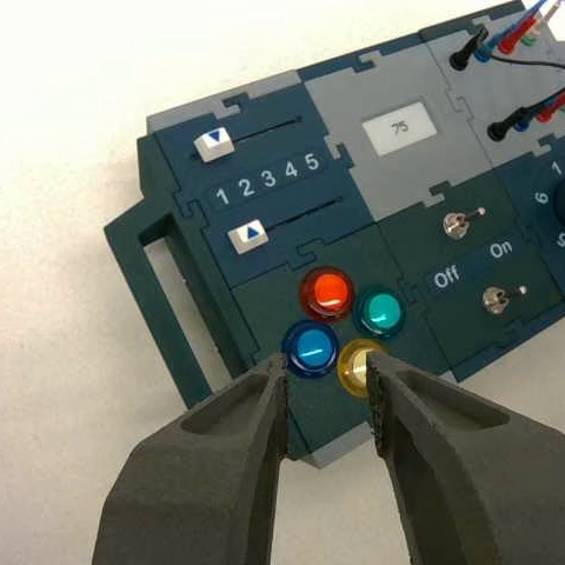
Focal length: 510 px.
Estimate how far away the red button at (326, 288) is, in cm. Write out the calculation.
True size ≈ 3.0 cm
Edges: (326, 267), (326, 319)
Size in pixels = 319 - 267 = 52 px
Distance from the camera = focal length · true size / size in pixels = 510 · 3.0 / 52 = 29.4 cm
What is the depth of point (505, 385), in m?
0.413
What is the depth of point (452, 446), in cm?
8.1
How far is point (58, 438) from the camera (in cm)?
32.6
